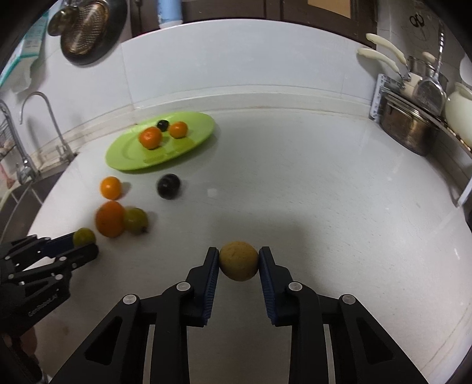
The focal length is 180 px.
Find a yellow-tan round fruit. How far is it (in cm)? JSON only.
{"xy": [238, 256], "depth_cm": 10.1}
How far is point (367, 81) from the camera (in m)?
0.353
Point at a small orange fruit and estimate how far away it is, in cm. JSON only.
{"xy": [179, 128], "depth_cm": 28.6}
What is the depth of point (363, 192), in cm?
20.6
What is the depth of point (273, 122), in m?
0.351
